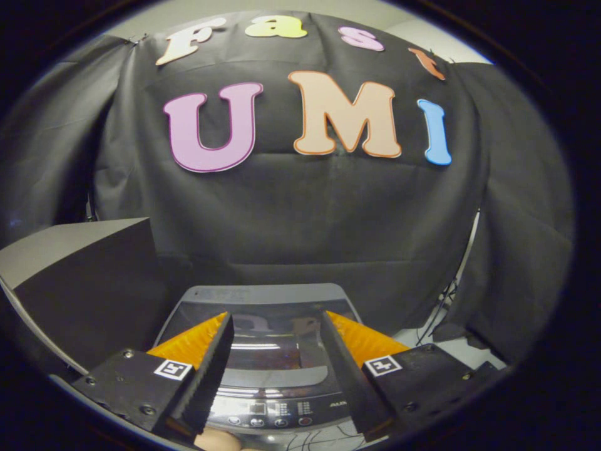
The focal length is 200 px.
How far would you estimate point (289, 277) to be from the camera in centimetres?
62.3

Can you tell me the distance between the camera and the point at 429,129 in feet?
1.729

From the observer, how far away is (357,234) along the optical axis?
604mm

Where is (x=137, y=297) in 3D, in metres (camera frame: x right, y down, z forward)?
(-0.278, 0.140, 0.249)

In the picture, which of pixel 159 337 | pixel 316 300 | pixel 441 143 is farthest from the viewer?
pixel 441 143

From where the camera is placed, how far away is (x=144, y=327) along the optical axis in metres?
0.244

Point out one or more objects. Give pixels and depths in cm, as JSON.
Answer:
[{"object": "washing machine", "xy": [263, 301], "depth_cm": 38.3}]

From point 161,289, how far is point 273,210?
1.203 ft

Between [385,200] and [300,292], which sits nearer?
[300,292]

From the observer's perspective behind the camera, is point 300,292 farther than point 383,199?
No

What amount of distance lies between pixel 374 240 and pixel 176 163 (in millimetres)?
658

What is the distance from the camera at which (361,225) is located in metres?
0.597

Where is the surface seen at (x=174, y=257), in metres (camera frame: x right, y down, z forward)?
(-0.418, 0.121, 0.583)

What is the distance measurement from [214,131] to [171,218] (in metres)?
0.326

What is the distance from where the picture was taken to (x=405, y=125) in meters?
0.515

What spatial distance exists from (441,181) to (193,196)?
82.0 cm

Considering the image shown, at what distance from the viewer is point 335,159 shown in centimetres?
52.6

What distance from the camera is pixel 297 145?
0.474m
